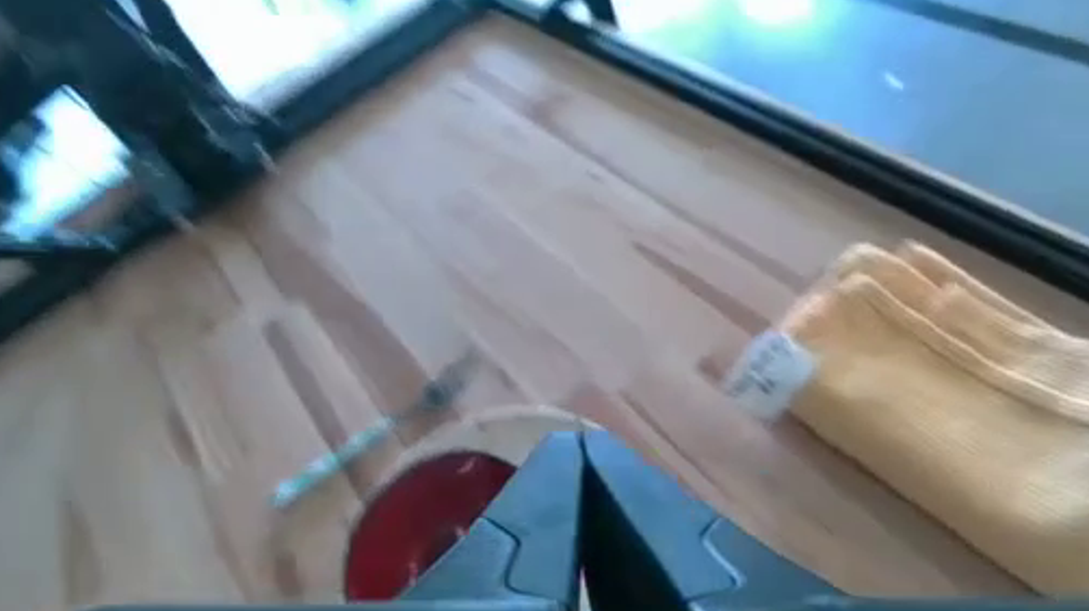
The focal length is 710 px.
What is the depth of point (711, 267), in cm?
50.5
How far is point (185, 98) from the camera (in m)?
0.68
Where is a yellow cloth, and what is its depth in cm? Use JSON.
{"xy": [1051, 473], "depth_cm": 33.0}
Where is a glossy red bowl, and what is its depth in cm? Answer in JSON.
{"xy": [421, 516], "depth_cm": 39.3}
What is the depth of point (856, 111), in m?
1.74
